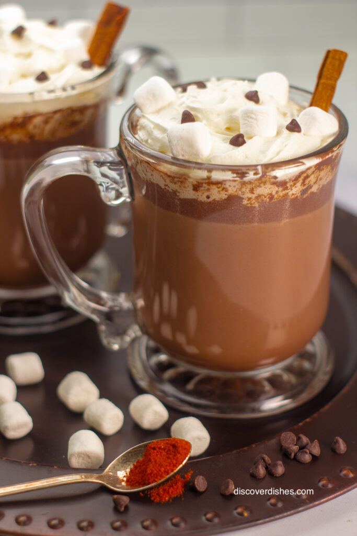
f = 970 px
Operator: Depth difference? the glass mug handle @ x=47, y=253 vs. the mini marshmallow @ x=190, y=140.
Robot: 5.2 centimetres more distance.
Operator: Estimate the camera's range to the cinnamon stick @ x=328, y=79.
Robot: 35.8 centimetres, roughly.
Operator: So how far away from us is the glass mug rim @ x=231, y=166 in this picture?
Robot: It's about 32.0 centimetres away.
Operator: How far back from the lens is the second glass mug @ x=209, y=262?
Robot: Close to 34.3 centimetres.
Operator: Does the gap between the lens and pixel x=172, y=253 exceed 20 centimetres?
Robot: Yep.
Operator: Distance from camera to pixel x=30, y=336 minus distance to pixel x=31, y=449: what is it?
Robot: Approximately 6.1 centimetres.
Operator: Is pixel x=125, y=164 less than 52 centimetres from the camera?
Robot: Yep.
